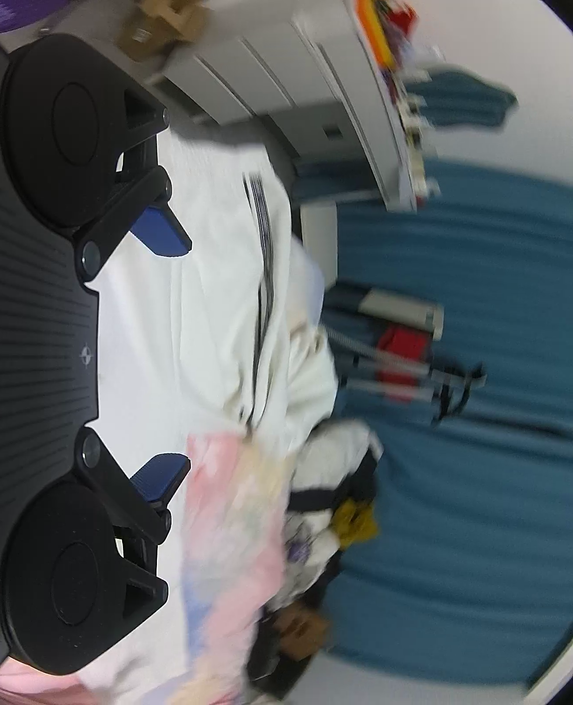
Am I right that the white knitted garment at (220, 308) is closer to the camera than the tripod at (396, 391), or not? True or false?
true
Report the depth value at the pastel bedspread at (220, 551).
roughly 59 cm
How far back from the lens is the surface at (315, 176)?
roughly 192 cm
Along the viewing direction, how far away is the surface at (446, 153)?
roughly 158 cm
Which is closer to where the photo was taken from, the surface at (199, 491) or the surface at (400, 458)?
the surface at (199, 491)
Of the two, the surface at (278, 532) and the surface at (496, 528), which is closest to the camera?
the surface at (278, 532)
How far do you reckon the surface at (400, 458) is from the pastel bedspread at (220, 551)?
roughly 128 cm
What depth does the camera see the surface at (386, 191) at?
roughly 146 cm
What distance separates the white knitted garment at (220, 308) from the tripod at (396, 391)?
roughly 119 cm
